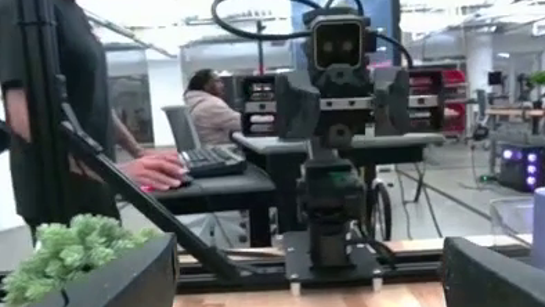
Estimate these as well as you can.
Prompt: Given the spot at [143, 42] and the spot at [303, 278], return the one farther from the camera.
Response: I think the spot at [143, 42].

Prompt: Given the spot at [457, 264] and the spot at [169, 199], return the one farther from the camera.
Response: I think the spot at [169, 199].

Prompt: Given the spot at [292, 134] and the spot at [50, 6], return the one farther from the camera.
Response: I think the spot at [50, 6].

